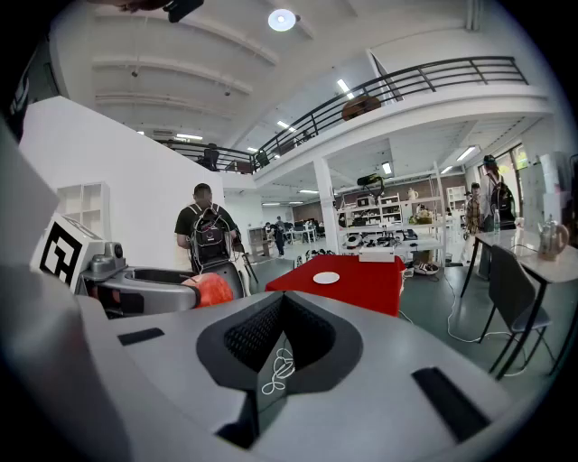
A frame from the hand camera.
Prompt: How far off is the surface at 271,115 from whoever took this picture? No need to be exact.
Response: Around 4.86 meters.

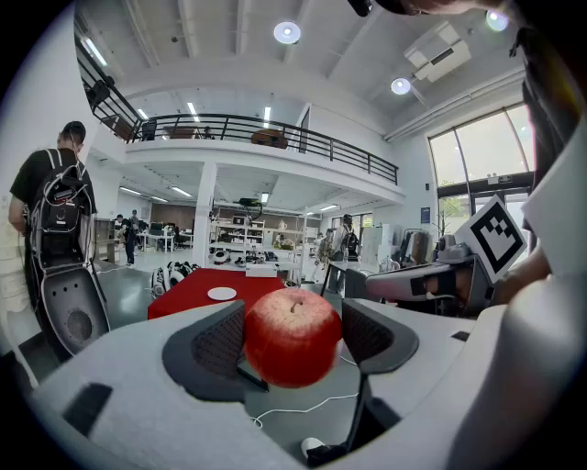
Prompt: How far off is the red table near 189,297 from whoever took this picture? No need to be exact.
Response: Around 0.58 meters.

